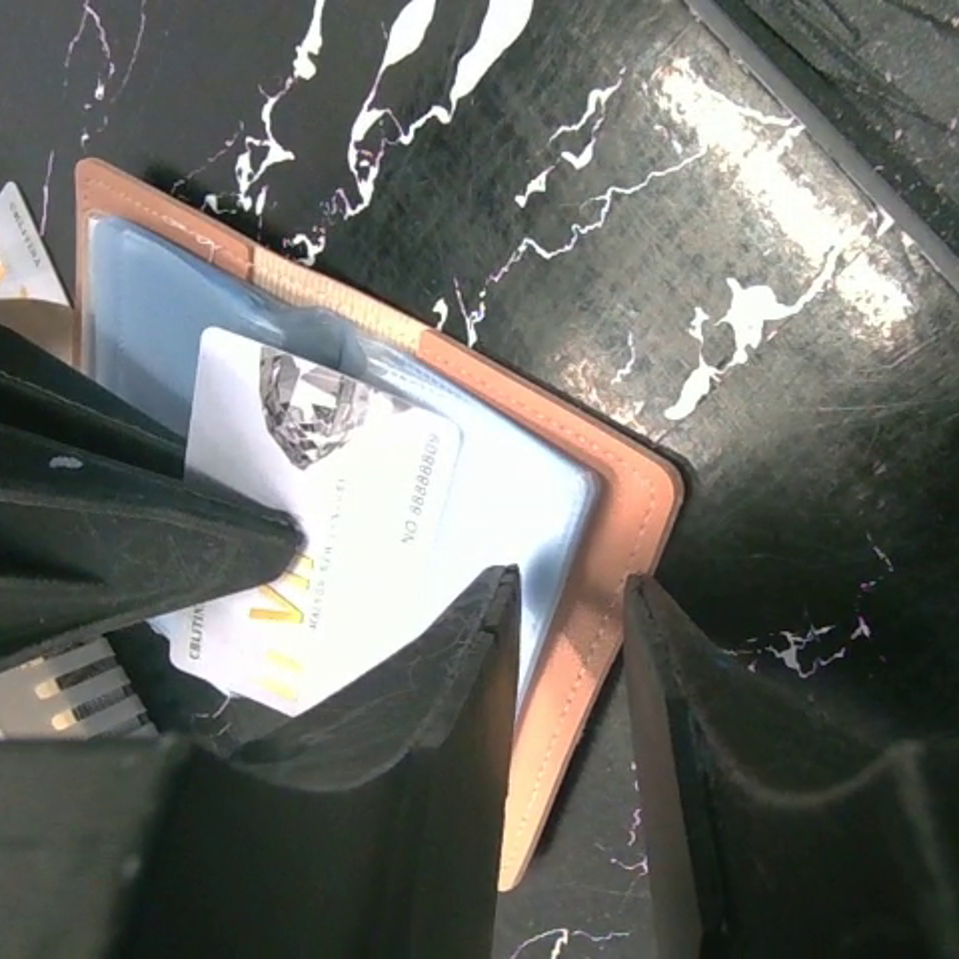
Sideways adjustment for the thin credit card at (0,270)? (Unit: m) 0.161 metres left
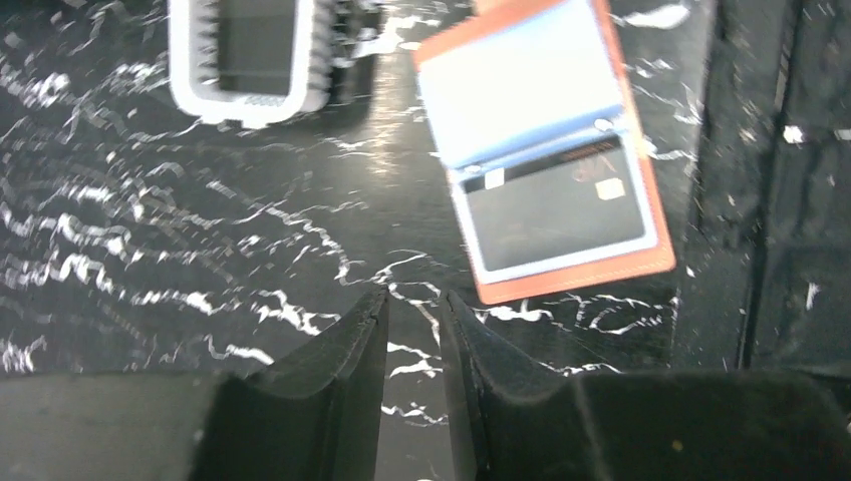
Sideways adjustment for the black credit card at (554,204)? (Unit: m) 0.075 metres right
